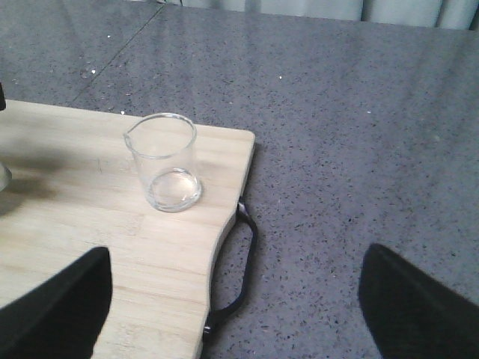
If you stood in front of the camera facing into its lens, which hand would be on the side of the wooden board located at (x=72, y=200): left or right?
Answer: right
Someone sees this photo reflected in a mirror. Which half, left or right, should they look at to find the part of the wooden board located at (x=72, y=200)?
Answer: right
